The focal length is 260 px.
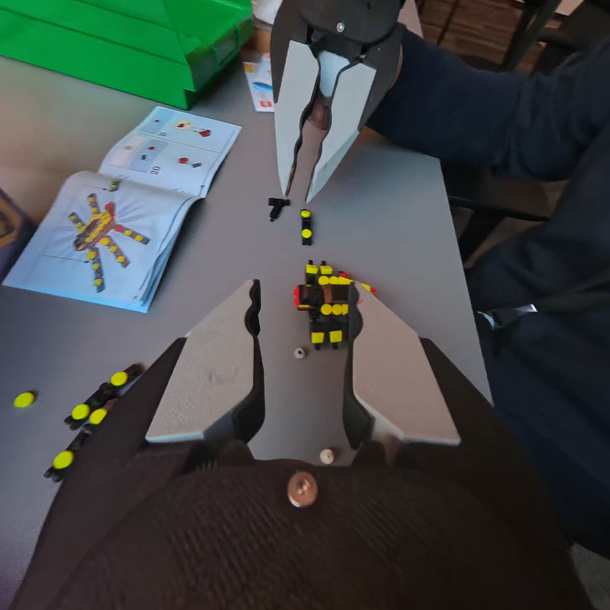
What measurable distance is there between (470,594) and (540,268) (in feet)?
1.03

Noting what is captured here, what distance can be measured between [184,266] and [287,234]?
98 millimetres

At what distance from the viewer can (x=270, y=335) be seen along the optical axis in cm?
20.3

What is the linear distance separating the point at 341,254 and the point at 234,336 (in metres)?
0.18

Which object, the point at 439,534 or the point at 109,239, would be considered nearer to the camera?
the point at 439,534

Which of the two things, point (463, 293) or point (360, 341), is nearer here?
point (360, 341)

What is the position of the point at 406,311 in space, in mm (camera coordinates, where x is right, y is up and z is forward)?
(90, -5, 232)

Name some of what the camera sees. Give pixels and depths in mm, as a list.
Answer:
- small grey stud (299, 352): 198 mm
- small black connector (277, 205): 262 mm
- grey table (182, 307): 202 mm

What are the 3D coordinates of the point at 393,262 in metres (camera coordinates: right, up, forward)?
(0.086, 0.042, 0.257)

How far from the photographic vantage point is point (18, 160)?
24.6cm

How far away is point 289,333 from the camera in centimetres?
20.6

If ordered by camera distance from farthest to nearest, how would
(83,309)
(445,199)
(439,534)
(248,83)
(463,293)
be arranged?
1. (248,83)
2. (445,199)
3. (463,293)
4. (83,309)
5. (439,534)

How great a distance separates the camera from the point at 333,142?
20.0 cm

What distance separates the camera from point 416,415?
0.07 m

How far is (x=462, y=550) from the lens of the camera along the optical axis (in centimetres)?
4.2

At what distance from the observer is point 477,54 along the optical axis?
2583 millimetres

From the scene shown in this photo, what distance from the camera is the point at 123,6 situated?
24.5 centimetres

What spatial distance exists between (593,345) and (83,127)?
0.52m
